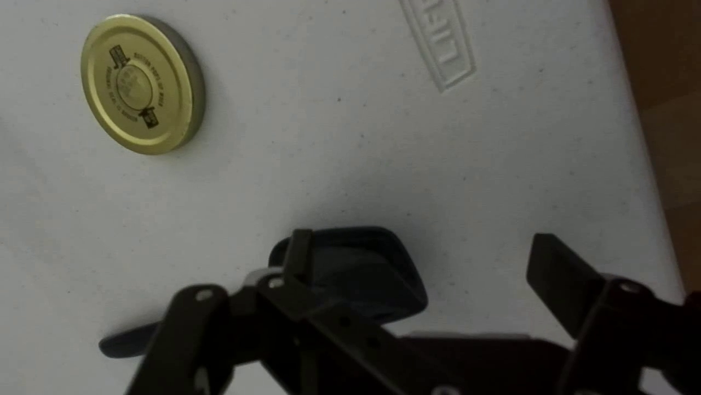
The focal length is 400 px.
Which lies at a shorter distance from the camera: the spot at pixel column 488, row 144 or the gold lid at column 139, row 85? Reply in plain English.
The spot at pixel column 488, row 144, by the look of it.

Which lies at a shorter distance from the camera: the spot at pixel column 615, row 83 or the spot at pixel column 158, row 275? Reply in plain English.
The spot at pixel column 615, row 83, by the look of it.

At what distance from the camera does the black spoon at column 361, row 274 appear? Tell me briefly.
Estimated at 0.184 meters.

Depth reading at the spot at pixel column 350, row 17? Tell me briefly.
Around 0.169 meters.

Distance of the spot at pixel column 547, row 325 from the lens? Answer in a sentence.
The camera is 0.193 meters from the spot at pixel column 547, row 325.

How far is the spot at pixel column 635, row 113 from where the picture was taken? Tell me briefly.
Estimated at 0.159 meters.

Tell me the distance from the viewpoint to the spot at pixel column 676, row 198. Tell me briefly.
Close to 0.182 meters.

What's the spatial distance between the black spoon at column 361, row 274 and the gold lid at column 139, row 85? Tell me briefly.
Straight line: 0.144 meters.

